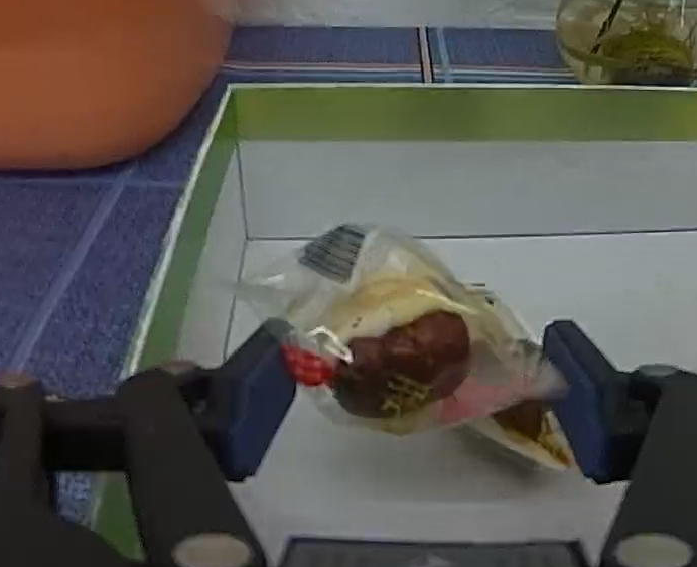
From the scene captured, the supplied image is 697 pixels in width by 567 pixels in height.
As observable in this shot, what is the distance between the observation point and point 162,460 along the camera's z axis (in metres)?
0.083

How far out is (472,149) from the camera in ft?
0.922

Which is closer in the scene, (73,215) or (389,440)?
(389,440)

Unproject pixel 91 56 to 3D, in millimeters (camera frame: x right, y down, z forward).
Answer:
(-116, -96, 309)

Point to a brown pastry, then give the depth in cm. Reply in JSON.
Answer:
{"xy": [404, 361], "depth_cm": 13.5}

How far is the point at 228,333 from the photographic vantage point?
0.260m

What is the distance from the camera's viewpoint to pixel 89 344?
0.261 m

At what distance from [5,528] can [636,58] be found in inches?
16.59

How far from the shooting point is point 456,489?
21.0 cm

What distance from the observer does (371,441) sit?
22.5 cm

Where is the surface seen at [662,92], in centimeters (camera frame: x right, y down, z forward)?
(12.2, -7.2, 26.7)

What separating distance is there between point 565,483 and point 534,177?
0.130 m

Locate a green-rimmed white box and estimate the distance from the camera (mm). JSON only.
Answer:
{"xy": [545, 116], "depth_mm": 273}

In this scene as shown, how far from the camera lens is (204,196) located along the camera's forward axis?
0.743ft

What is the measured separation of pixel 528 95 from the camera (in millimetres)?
268

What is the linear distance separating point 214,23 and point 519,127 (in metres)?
0.207

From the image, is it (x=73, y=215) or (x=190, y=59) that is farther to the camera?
(x=190, y=59)

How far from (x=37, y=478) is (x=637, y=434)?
7.8cm

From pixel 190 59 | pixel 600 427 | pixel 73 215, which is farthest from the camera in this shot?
pixel 190 59
